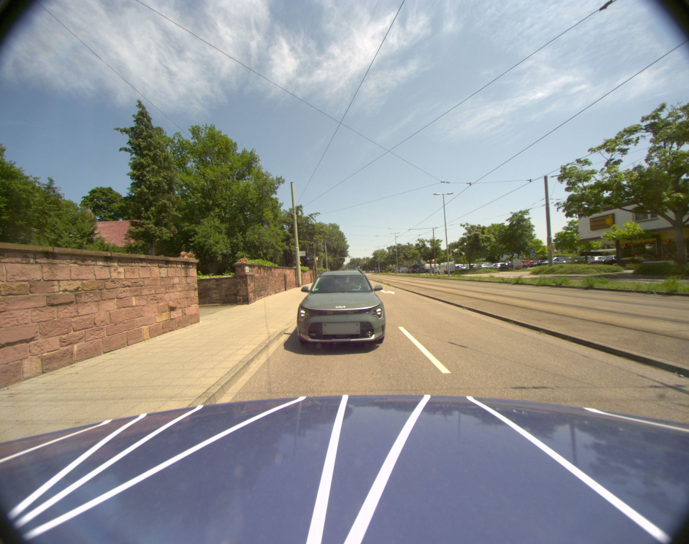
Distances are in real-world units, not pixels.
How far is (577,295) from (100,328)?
52.5ft

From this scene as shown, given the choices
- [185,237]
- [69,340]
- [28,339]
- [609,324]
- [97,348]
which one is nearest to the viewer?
[28,339]

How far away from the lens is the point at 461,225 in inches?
1793

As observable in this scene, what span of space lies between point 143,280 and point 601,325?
10.9 metres

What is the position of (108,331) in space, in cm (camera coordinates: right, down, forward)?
(-461, 110, 469)

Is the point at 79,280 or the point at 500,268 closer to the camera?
the point at 79,280

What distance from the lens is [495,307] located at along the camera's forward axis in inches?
364

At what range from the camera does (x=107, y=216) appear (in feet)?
171

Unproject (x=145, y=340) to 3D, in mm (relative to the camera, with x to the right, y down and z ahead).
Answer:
(-4594, 1496, 5542)

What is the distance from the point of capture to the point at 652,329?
5.33 meters

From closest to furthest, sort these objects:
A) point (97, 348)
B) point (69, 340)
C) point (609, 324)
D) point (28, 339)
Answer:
point (28, 339) → point (69, 340) → point (97, 348) → point (609, 324)

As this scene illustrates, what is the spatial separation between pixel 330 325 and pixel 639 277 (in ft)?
75.7

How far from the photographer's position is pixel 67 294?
4.05 metres

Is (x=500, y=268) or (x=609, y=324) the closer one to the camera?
(x=609, y=324)

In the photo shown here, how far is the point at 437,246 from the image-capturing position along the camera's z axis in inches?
2373

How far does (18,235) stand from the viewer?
24.9 metres

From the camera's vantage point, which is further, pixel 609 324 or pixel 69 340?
pixel 609 324

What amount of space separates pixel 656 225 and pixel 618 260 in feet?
20.4

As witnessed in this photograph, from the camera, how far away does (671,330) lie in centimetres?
525

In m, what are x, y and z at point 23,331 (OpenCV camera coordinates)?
(-4.63, 0.81, 3.48)

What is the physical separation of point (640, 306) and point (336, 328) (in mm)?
10214

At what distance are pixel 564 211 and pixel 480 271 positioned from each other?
1854 centimetres

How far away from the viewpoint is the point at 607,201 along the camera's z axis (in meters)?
17.9
